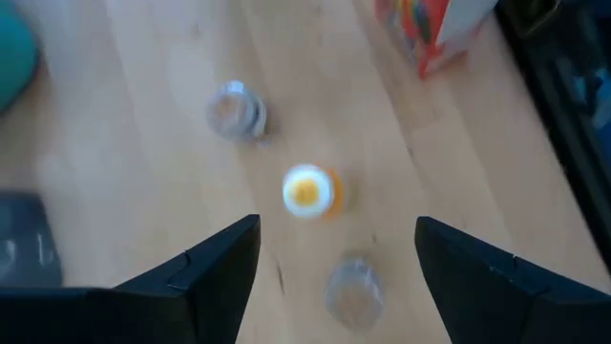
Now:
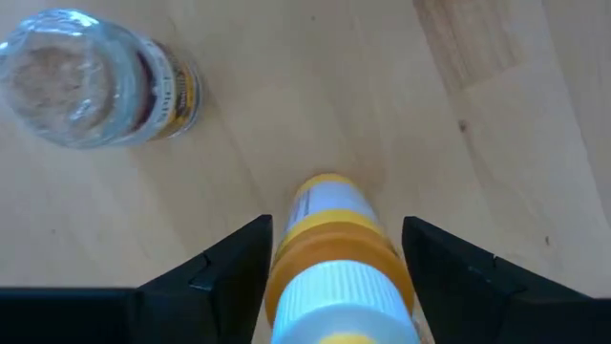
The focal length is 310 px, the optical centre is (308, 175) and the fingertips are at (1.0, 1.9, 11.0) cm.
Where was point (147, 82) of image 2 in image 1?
[256, 114]
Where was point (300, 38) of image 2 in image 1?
[326, 102]
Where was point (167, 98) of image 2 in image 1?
[261, 122]
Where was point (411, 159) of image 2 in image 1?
[381, 167]
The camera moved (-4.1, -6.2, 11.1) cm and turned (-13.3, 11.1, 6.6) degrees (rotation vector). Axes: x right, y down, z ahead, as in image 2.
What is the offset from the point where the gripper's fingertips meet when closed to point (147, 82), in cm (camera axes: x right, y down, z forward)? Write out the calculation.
Match in image 1: (256, 114)
Lens distortion: small
Corrected for the turn = (256, 114) rotated by (13.3, -11.1, -6.6) degrees = (172, 39)
Disparity in y = 39 - 82 = -43 px
Pixels from centre = 39 - 175 = -136 px
Depth = (focal length × move down - pixels from centre × move ahead) / disparity = (310 × (-6.2) - (-136) × 11.1) / (-43) = (-1922 - (-1509.6)) / (-43) = -412.4 / (-43) = 9.6 cm
Right of the camera = (x - centre x) × depth / focal length = (147 - 308) × 9.6 / 310 = -5.0 cm
Down from the camera = (y - centre y) × depth / focal length = (82 - 175) × 9.6 / 310 = -2.9 cm
Offset = (right, down, depth) - fingertips = (-5.0, -2.9, 9.6) - (1.0, 1.9, 11.0) = (-6.0, -4.8, -1.4) cm
Between the fingers? no
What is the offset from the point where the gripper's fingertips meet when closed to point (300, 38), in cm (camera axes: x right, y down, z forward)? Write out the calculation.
Match in image 1: (326, 102)
Lens distortion: small
Corrected for the turn = (326, 102) rotated by (13.3, -11.1, -6.6) degrees = (251, 21)
Disparity in x = 251 - 300 = -49 px
Pixels from centre = 251 - 308 = -57 px
Depth = (focal length × move right - pixels from centre × move ahead) / disparity = (310 × (-4.1) - (-57) × 11.1) / (-49) = (-1271 - (-632.7)) / (-49) = -638.3 / (-49) = 13.0 cm
Right of the camera = (x - centre x) × depth / focal length = (300 - 308) × 13.0 / 310 = -0.3 cm
Down from the camera = (y - centre y) × depth / focal length = (38 - 175) × 13.0 / 310 = -5.7 cm
Offset = (right, down, depth) - fingertips = (-0.3, -5.7, 13.0) - (1.0, 1.9, 11.0) = (-1.3, -7.6, 2.0) cm
Between the fingers? no
